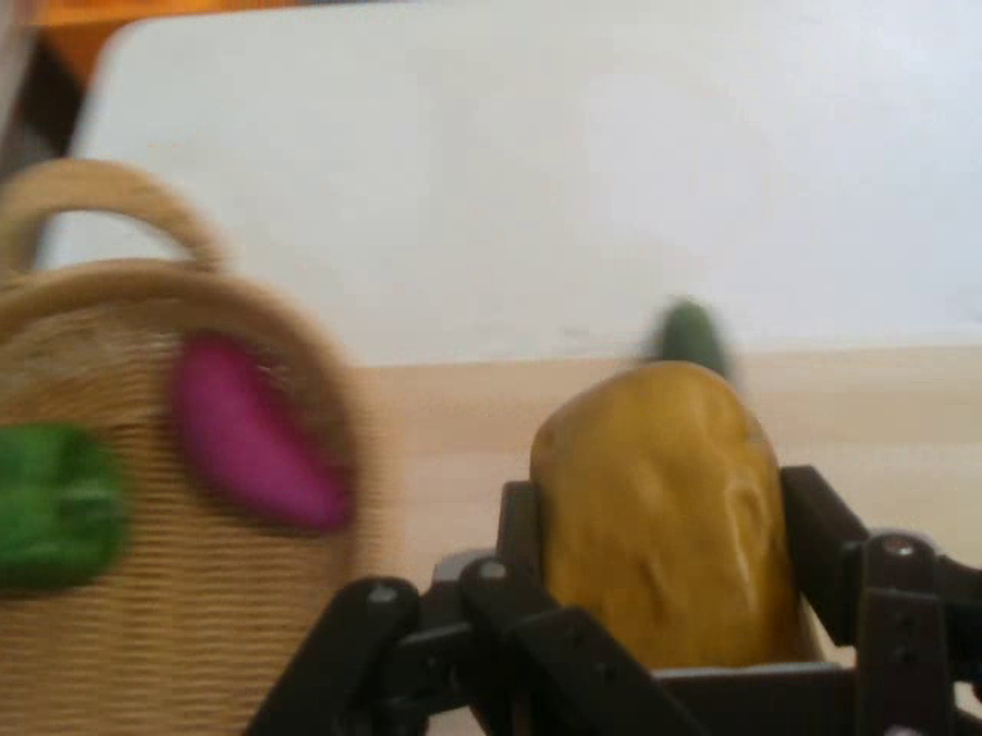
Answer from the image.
In millimeters, what is the displacement from the camera's optical center to the green pepper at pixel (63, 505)? Use the axes x forward, y left, z up.
Answer: [394, 180, -58]
